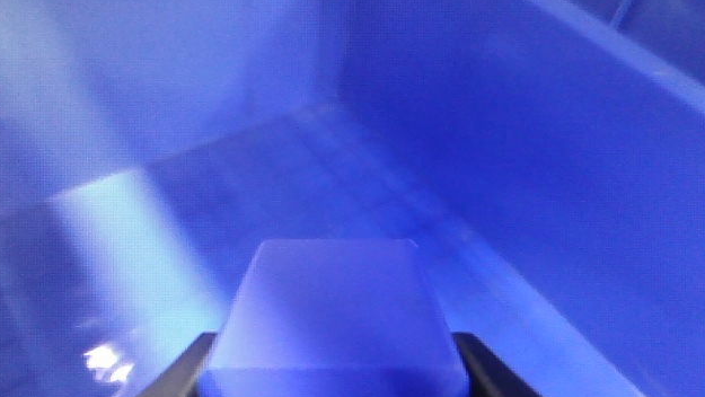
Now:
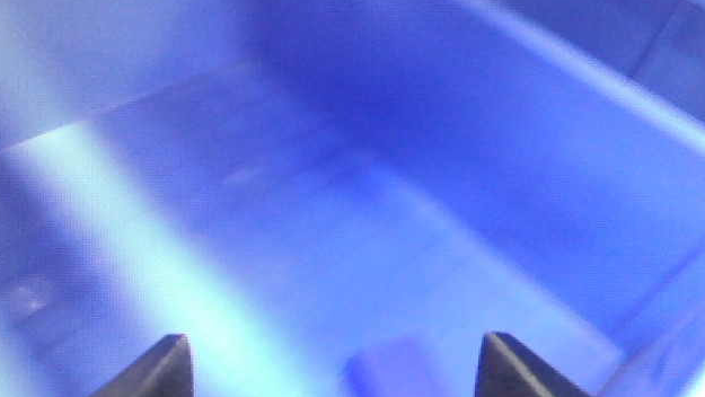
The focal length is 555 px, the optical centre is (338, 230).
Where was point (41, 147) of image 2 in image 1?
[91, 195]
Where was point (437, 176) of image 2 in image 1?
[567, 279]
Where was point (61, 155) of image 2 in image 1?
[113, 208]
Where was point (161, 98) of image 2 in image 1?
[233, 142]
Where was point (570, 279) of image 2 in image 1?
out of view
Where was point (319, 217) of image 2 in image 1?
hidden
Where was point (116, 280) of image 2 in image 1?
out of view
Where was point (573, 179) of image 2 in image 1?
out of view
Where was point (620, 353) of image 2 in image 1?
out of view
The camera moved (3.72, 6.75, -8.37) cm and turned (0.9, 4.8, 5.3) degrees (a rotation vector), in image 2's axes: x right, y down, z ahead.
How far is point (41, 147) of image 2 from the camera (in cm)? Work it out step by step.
In image 1: (91, 195)
Lens distortion: small
Corrected for the turn = (91, 195) rotated by (-0.9, -4.8, -5.3) degrees = (31, 229)
Parallax in y = 229 - 147 = 82 px
Pixels from centre = 229 - 230 = -1 px
Depth = (focal length · move down - pixels from centre · move ahead) / parallax = (555 · 6.75 - (-1) · (-8.37)) / 82 = (3746.25 - 8.37) / 82 = 3737.88 / 82 = 45.6 cm
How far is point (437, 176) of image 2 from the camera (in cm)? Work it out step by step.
In image 1: (567, 279)
Lens distortion: small
Corrected for the turn = (567, 279) rotated by (-0.9, -4.8, -5.3) degrees = (518, 268)
Parallax in y = 268 - 176 = 92 px
Pixels from centre = 268 - 230 = 38 px
Depth = (focal length · move down - pixels from centre · move ahead) / parallax = (555 · 6.75 - 38 · (-8.37)) / 92 = (3746.25 - (-318.06)) / 92 = 4064.31 / 92 = 44.2 cm
